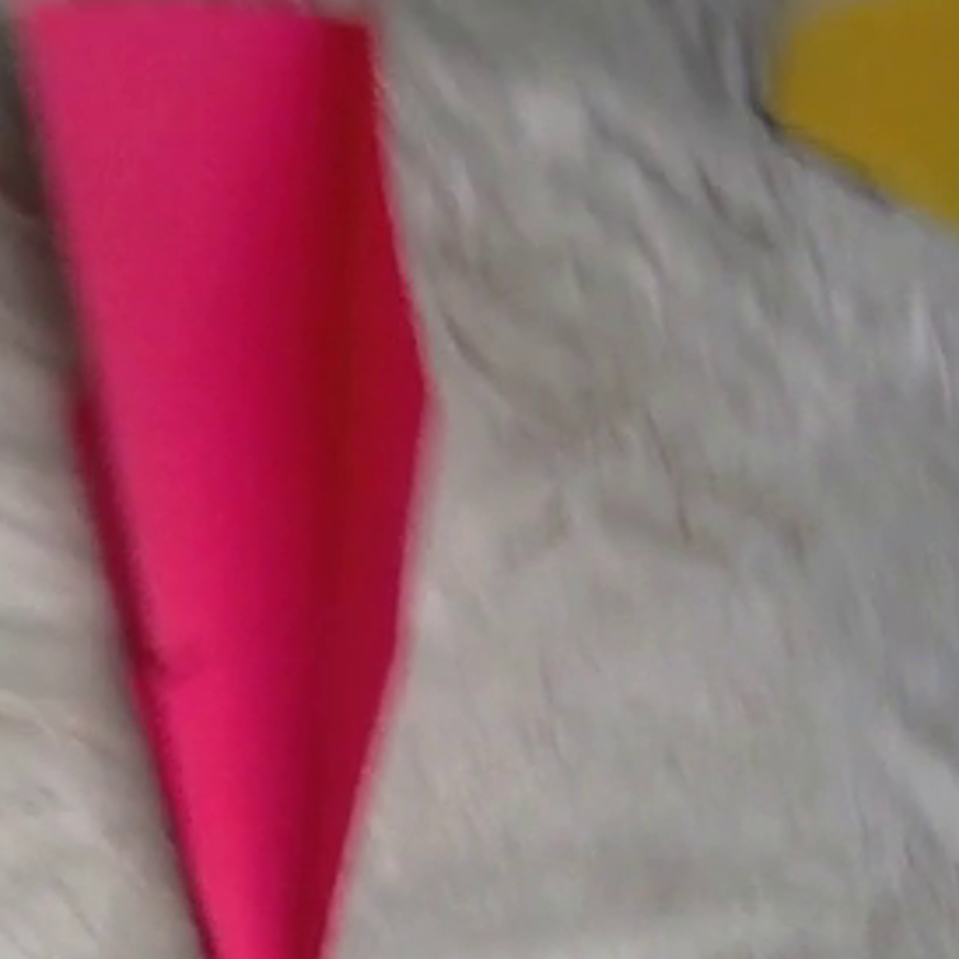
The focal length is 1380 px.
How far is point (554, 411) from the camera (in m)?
0.296
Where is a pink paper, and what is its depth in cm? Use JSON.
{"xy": [250, 411], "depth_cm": 22.9}
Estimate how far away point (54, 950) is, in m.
0.211
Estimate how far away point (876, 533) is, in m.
0.387
